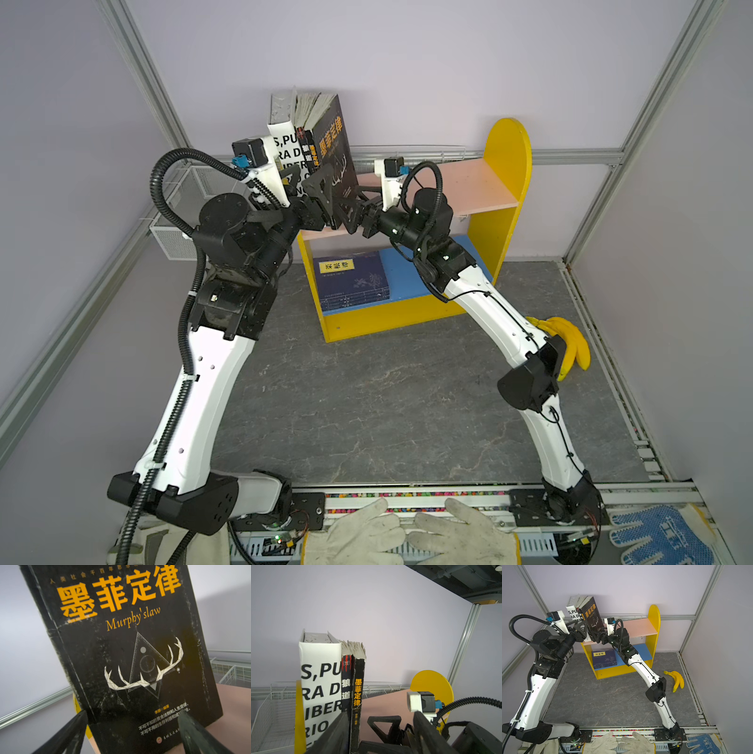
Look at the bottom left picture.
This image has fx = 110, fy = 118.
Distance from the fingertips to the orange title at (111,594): 10.5cm.
